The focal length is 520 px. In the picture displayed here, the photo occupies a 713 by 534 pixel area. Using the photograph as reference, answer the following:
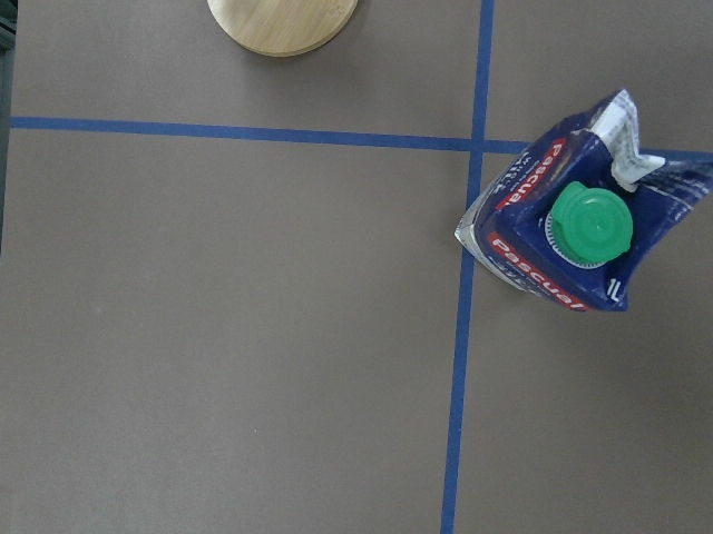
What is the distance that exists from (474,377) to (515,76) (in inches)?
9.31

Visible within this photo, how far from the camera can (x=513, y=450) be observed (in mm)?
403

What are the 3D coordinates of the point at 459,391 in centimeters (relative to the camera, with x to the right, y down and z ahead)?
(8.0, 9.5, 40.6)

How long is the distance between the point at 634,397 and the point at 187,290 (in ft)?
1.19

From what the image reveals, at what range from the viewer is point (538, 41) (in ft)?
1.31

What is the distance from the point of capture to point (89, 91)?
17.06 inches

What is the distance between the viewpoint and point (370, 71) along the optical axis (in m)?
0.41

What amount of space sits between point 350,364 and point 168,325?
0.504 ft

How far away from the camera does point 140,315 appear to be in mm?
431

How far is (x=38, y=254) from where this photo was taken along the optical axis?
43.9 cm

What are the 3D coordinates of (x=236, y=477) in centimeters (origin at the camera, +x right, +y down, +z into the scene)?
(-9.8, 17.0, 42.4)

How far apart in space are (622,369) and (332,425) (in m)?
0.23

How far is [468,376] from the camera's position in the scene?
0.41 metres

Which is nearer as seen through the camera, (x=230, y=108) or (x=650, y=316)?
(x=650, y=316)

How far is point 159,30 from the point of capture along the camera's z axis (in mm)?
427

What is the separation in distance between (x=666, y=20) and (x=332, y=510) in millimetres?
460

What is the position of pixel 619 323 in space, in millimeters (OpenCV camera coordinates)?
(200, 41, 395)

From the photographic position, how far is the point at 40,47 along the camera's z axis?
1.434ft

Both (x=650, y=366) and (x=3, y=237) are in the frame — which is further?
(x=3, y=237)

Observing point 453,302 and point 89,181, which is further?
point 89,181

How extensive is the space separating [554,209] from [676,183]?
2.04 inches
